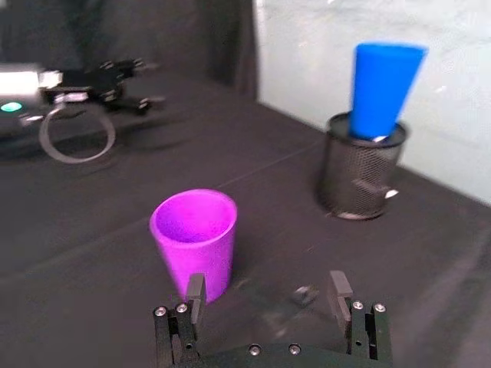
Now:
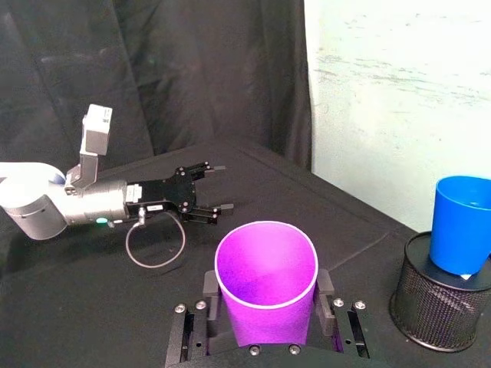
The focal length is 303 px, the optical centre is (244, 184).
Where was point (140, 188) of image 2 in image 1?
[59, 74]
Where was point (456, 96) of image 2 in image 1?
[390, 24]
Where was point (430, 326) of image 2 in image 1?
[351, 192]
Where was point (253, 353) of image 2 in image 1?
on the gripper
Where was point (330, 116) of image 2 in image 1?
[275, 56]
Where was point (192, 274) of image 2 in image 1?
[120, 173]
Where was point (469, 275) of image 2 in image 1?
[382, 137]
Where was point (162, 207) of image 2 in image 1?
[84, 96]
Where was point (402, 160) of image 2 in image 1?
[341, 95]
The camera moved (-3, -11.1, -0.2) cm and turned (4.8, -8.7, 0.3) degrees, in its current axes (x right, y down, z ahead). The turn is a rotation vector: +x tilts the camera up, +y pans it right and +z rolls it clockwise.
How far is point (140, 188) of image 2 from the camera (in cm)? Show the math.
Same point in image 1: (59, 74)
Lens distortion: small
Without the rotation = (59, 74) rotated by (-4.8, 8.7, -0.3) degrees = (120, 110)
Shift in y = 110 - 188 = -78 px
Pixels from centre = 110 - 184 = -74 px
Depth = (focal length · move down - pixels from centre · move ahead) / shift = (303 · (-11.1) - (-74) · (-0.2)) / (-78) = (-3363.3 - 14.8) / (-78) = -3378.1 / (-78) = 43.3 cm
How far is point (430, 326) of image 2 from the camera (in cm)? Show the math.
Same point in image 1: (351, 192)
Lens distortion: small
Without the rotation = (351, 192) rotated by (-4.8, 8.7, -0.3) degrees = (407, 218)
Shift in y = 218 - 326 = -108 px
Pixels from centre = 218 - 184 = 34 px
Depth = (focal length · move down - pixels from centre · move ahead) / shift = (303 · (-11.1) - 34 · (-0.2)) / (-108) = (-3363.3 - (-6.8)) / (-108) = -3356.5 / (-108) = 31.1 cm
